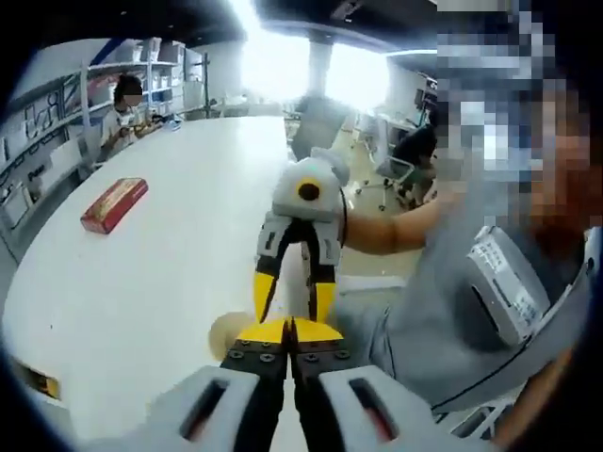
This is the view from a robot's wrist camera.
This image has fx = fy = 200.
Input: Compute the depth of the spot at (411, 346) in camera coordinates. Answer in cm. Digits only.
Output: 30.1
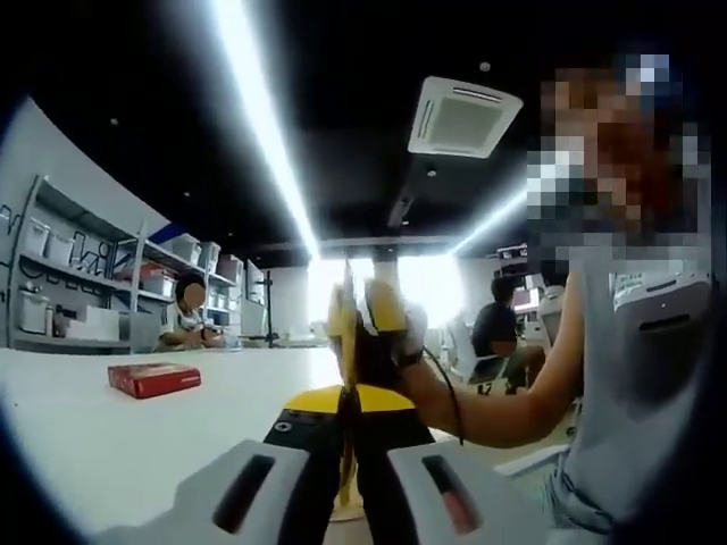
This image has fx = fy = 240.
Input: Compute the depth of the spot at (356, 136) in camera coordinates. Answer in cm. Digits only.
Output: 223.1
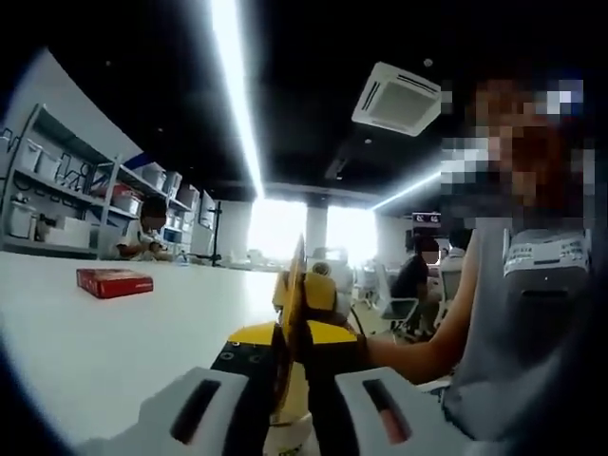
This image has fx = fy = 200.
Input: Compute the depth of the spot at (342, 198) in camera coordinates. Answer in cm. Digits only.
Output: 504.3
